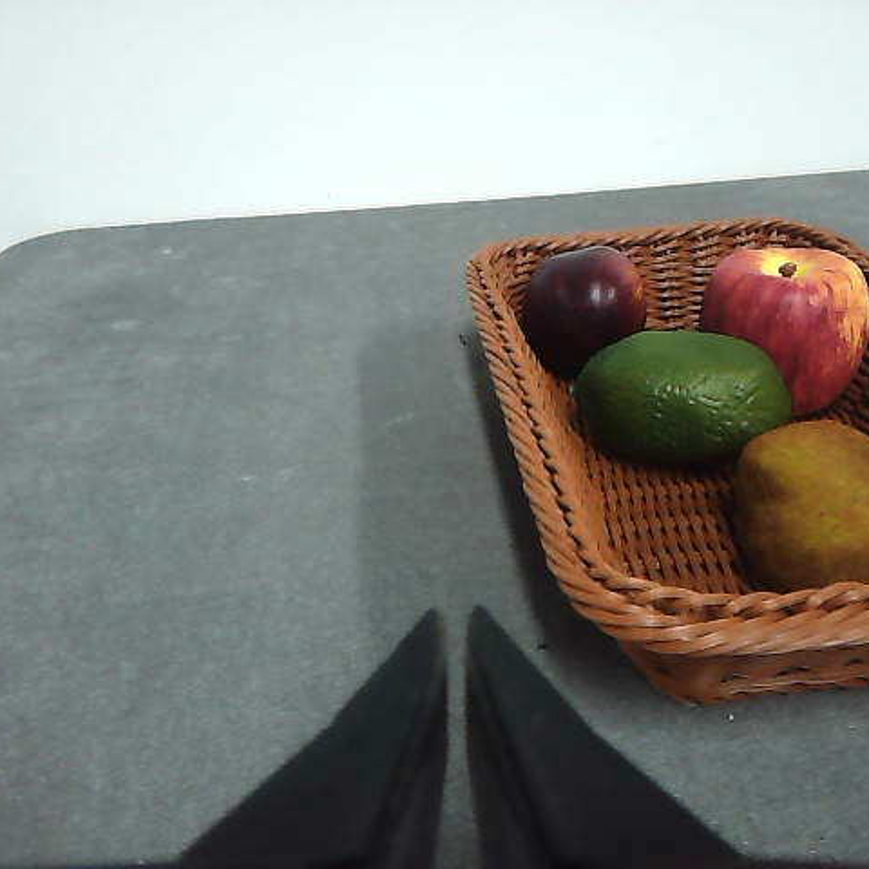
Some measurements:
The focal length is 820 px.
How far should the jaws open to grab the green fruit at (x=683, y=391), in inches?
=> 2.2 in
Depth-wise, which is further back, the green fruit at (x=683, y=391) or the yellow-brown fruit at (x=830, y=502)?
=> the green fruit
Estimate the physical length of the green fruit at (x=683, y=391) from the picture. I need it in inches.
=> 3.3 in
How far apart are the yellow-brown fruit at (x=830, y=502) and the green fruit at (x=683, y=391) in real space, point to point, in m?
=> 0.076 m
